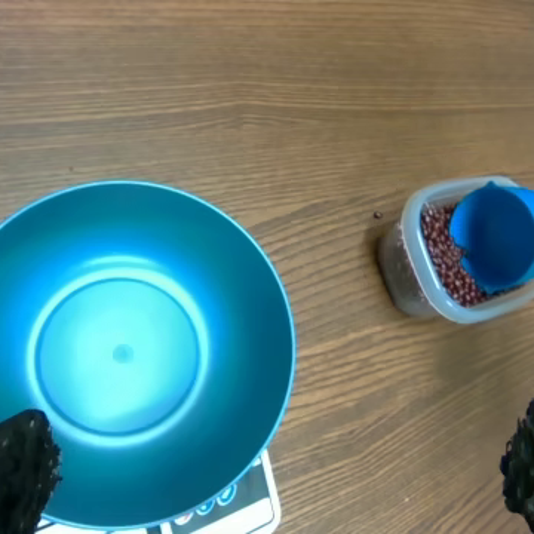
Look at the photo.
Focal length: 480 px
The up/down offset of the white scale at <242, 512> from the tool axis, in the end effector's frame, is 0.212 m down.
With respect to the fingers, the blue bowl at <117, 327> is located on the left.
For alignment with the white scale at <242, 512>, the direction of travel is left.
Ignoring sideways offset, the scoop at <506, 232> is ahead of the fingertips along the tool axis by 0.293 m.
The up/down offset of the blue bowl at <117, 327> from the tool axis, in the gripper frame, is 0.090 m down.
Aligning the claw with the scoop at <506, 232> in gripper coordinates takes 0.173 m to the right and 0.073 m down.
